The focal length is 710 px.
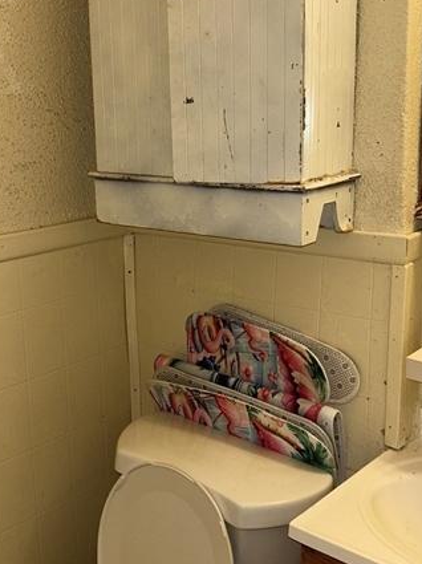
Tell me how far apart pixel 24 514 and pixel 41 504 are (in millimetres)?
48

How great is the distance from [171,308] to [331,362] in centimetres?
43

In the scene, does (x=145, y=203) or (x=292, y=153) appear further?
(x=145, y=203)

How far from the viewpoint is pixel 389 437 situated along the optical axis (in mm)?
1354

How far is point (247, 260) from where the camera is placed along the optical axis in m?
1.50

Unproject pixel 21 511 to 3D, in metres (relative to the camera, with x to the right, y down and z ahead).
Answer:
(-0.42, 0.51, 1.56)

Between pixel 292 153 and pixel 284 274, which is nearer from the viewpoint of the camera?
pixel 292 153

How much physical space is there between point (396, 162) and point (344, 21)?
0.84 feet

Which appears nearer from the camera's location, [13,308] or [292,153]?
[292,153]

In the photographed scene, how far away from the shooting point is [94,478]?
1728 millimetres

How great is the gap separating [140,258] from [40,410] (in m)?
0.42

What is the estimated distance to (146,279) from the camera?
66.6 inches

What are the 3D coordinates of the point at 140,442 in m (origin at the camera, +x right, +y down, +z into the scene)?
(-0.15, 0.33, 1.47)

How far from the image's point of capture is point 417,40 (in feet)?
4.01

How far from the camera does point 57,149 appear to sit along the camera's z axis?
1.51 meters

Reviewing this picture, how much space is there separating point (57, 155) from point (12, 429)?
60 cm

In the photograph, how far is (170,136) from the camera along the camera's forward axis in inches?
51.2

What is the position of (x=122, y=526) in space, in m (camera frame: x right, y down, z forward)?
(-0.18, 0.50, 1.46)

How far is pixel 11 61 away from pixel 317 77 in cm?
63

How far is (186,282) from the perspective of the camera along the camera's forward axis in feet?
5.29

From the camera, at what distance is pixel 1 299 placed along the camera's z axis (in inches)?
56.9
